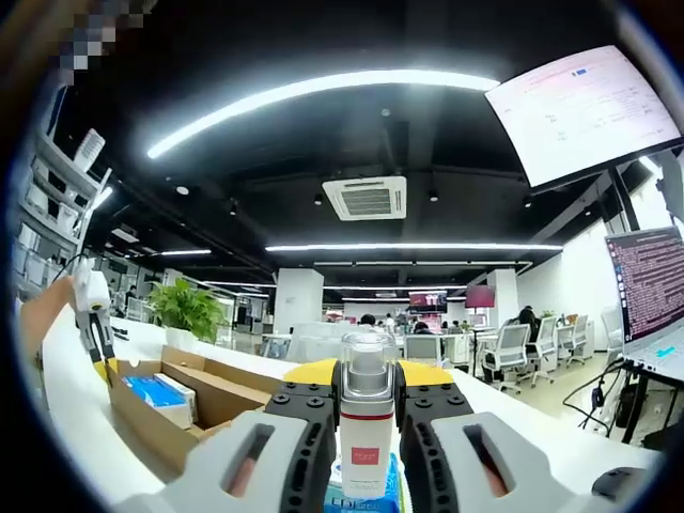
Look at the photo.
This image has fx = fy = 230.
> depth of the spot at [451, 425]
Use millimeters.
44 millimeters
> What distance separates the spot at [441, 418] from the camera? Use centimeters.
4.8 centimeters
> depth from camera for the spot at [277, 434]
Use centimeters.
4.1 centimeters
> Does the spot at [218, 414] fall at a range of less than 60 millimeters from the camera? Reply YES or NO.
NO
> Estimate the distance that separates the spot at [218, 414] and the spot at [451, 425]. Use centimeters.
16.1 centimeters
